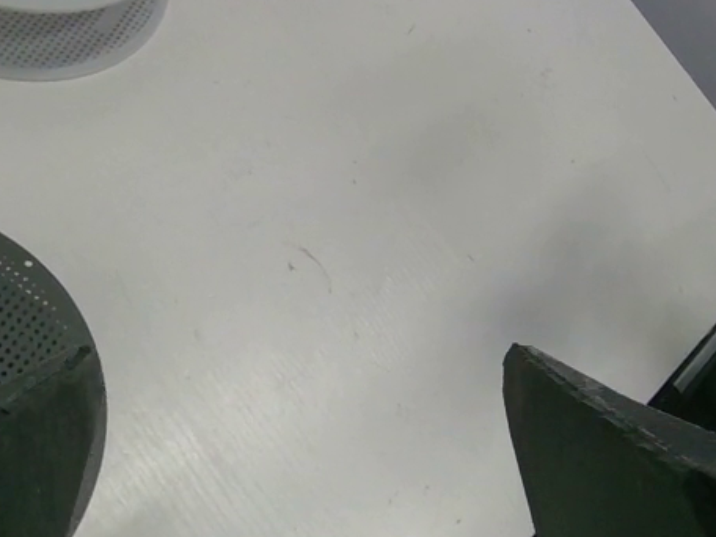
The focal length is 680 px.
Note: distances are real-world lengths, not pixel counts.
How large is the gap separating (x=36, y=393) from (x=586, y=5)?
2.290ft

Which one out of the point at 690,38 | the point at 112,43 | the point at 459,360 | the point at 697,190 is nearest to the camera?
the point at 112,43

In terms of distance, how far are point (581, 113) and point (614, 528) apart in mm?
580

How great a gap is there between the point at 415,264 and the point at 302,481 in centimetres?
17.2

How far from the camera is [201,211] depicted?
1.406ft

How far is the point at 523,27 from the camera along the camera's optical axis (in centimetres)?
63.5

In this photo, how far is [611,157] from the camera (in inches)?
24.56

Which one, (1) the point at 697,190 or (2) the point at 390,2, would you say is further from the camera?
(1) the point at 697,190

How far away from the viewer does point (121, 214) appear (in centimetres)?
40.4

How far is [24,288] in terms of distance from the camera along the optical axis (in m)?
0.303

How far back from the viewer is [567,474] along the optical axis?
11.5 centimetres

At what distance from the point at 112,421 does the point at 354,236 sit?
20.1 centimetres

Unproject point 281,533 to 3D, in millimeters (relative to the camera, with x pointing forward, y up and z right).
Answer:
(381, -150, -45)

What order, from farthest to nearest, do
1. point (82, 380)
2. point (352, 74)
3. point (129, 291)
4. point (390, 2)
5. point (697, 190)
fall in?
point (697, 190) → point (390, 2) → point (352, 74) → point (129, 291) → point (82, 380)

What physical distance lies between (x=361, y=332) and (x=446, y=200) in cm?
13.4

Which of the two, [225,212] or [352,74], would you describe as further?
[352,74]

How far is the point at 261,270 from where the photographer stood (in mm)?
432

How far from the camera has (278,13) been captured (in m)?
0.516

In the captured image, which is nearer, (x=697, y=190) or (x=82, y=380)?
(x=82, y=380)

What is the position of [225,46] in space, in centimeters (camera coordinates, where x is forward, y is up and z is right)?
(48.3, 15.7, -9.7)

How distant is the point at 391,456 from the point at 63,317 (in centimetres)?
21.9

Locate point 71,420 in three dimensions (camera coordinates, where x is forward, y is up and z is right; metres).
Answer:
(0.126, -0.029, -0.055)

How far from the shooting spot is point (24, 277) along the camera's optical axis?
12.01 inches
